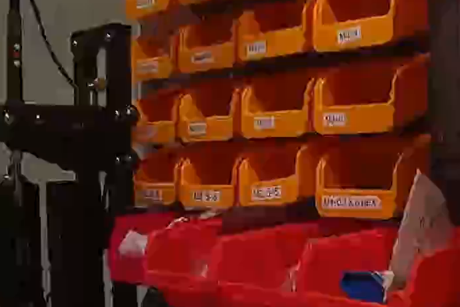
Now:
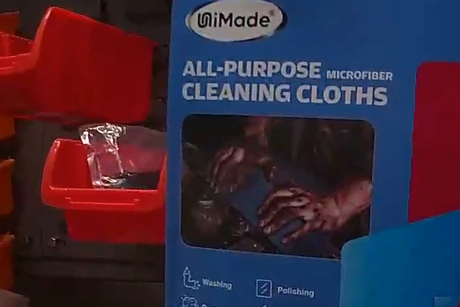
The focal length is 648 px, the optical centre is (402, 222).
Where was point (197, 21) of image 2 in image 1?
out of view
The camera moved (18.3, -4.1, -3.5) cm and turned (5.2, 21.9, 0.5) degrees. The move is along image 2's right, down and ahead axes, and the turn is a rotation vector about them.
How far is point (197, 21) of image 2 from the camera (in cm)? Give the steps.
In image 1: out of view, so can't triangulate
Depth by eye ≈ 35.1 cm
